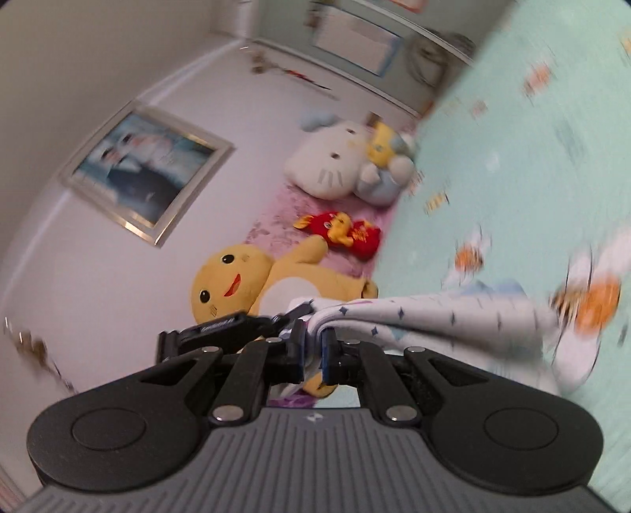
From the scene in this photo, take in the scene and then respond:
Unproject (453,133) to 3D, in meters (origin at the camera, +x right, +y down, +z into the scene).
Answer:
(0.413, -0.374, 0.768)

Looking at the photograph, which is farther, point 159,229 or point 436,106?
point 159,229

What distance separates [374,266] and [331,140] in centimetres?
63.3

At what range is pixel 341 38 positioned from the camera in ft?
6.06

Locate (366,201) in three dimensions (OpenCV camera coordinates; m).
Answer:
(0.223, -0.252, 1.296)

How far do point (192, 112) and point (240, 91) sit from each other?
15.71 inches

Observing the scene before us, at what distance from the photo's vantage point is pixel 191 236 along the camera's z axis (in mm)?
1360

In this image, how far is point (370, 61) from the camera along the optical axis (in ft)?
6.41

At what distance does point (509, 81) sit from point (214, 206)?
1382 mm

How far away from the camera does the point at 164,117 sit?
61.67 inches

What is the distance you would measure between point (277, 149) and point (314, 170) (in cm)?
54.8

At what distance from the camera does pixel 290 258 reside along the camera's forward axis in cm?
100.1

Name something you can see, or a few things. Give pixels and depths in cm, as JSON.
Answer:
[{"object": "bedspread", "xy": [512, 138], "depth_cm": 44.7}, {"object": "white cat plush", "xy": [335, 161], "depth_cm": 124.2}, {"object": "pink sheet", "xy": [284, 220], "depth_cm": 133.1}]

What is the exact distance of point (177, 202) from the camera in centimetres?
140.1

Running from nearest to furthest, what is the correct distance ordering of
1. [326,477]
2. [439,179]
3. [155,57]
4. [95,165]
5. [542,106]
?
[326,477], [542,106], [439,179], [95,165], [155,57]

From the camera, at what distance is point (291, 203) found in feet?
4.50

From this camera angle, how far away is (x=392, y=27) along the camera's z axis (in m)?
1.62
